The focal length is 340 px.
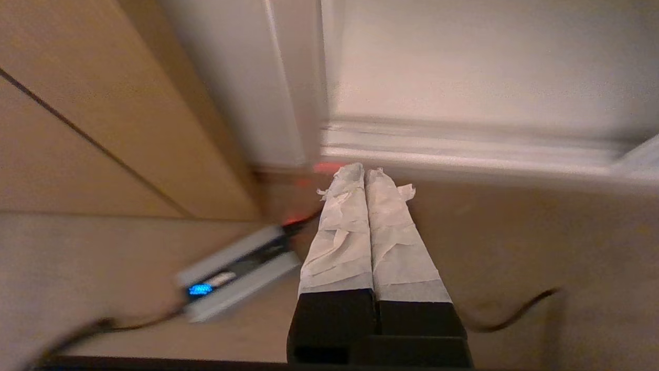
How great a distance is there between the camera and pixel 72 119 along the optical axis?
40.8 cm

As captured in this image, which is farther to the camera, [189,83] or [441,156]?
[441,156]

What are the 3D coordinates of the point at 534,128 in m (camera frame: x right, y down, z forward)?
(0.460, -0.128, 0.761)

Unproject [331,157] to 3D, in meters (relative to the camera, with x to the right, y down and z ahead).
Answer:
(0.005, -0.060, 0.744)

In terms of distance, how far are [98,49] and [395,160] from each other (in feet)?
1.85

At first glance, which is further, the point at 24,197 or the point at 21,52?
the point at 24,197

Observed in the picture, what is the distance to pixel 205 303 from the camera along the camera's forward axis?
609 millimetres

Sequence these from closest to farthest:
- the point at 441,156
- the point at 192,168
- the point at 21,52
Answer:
the point at 21,52 → the point at 192,168 → the point at 441,156

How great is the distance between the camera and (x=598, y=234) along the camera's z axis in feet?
2.35

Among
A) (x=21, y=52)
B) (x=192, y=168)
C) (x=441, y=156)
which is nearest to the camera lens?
(x=21, y=52)

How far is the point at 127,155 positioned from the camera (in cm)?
48.2

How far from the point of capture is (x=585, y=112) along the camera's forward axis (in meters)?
0.77

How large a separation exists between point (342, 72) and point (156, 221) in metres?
0.54

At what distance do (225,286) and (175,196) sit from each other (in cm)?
18.7

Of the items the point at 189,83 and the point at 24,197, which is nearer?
the point at 189,83

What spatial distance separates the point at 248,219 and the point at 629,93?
911 mm

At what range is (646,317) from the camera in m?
0.65

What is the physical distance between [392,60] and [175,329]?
748 millimetres

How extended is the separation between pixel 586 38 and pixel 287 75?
80.4 centimetres

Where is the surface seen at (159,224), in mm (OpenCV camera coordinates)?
(-362, 84, 725)

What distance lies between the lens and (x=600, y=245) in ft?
2.32

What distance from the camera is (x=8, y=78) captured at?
344mm

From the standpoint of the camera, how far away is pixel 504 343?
0.63m
